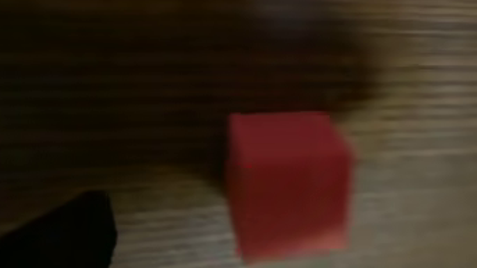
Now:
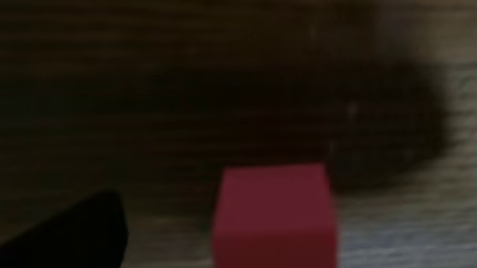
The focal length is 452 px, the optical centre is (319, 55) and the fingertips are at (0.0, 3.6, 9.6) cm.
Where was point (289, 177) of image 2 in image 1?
[293, 120]
